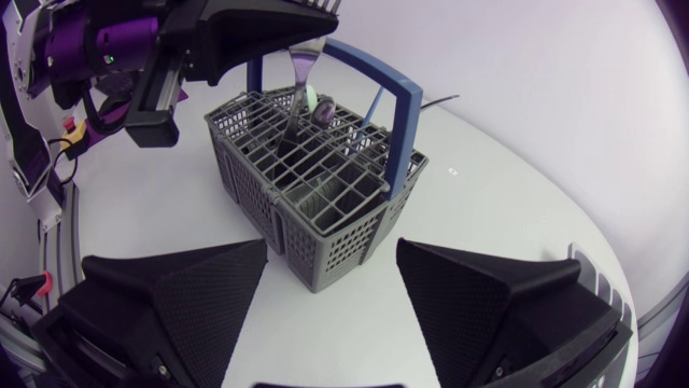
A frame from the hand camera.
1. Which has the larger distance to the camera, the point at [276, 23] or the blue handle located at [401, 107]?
blue handle located at [401, 107]
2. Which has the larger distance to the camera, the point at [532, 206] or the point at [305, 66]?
point at [532, 206]
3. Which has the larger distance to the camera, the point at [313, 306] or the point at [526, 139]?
point at [526, 139]
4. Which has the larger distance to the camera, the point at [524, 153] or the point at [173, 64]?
point at [524, 153]
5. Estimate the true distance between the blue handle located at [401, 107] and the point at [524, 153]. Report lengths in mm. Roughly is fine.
602
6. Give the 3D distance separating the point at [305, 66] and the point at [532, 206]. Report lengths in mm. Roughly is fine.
501
